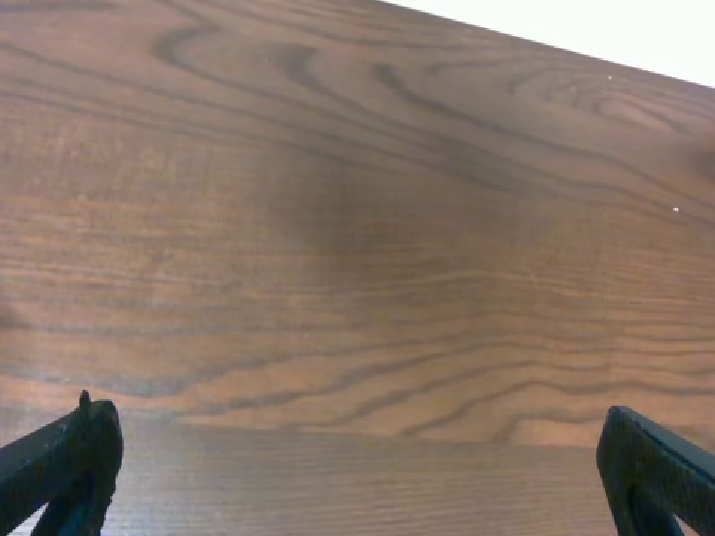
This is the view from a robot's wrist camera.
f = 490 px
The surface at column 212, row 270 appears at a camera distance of 321 millimetres.
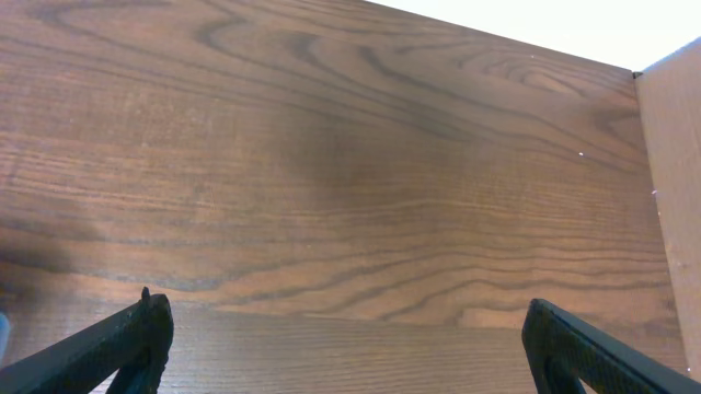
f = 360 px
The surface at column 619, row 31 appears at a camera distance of 439 millimetres.
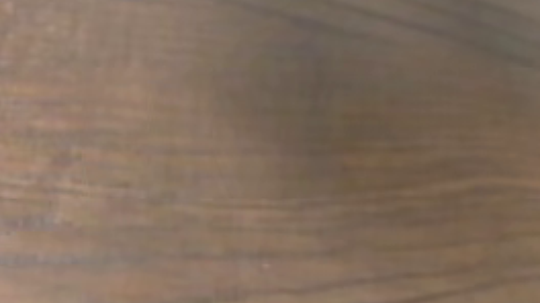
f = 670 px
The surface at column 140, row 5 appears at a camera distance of 355 millimetres.
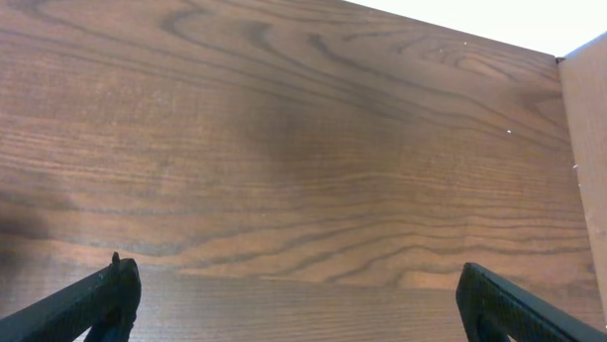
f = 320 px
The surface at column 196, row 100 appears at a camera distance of 336 millimetres.
